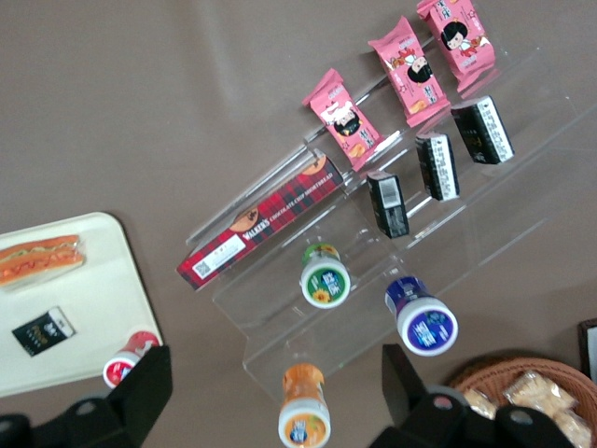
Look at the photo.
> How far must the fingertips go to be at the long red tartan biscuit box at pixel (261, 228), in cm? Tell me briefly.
My estimate: 29.4 cm.
